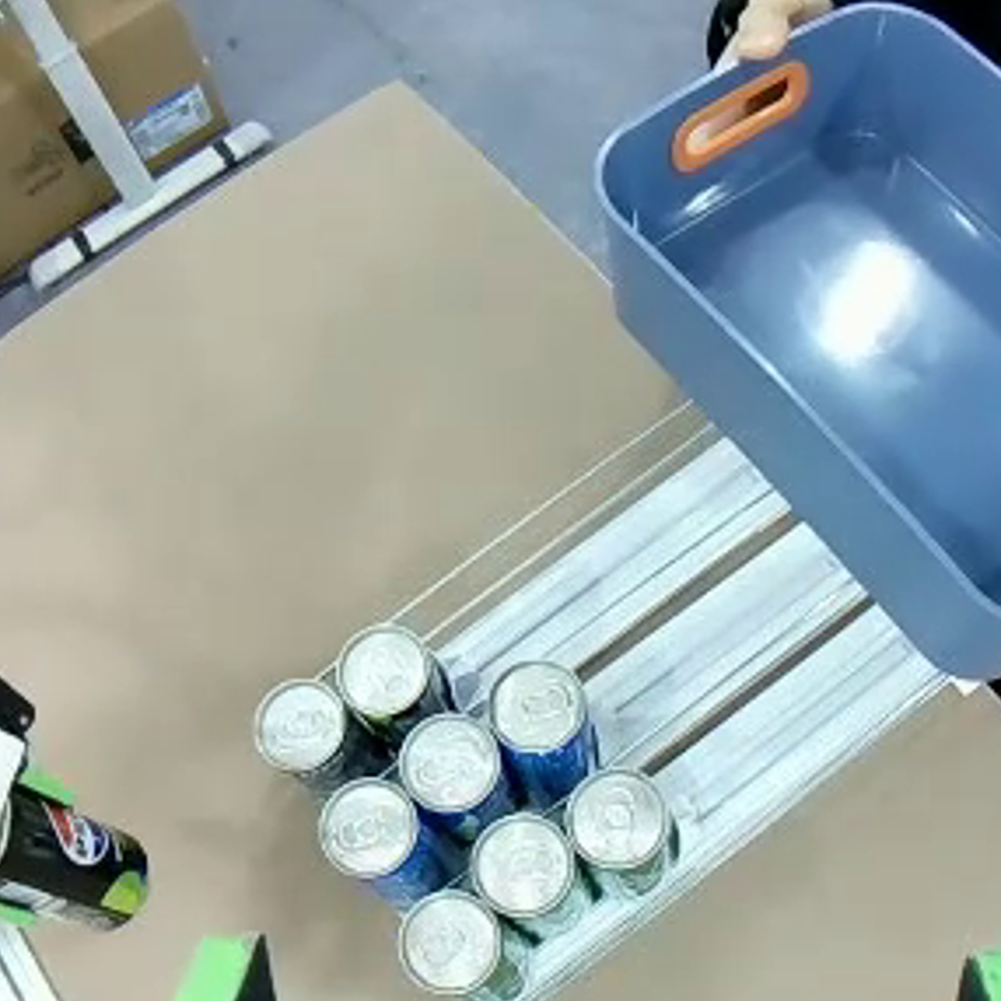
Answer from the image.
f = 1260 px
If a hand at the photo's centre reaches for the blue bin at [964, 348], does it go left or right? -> right
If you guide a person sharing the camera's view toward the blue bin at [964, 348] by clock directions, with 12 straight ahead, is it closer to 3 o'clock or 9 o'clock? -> 3 o'clock
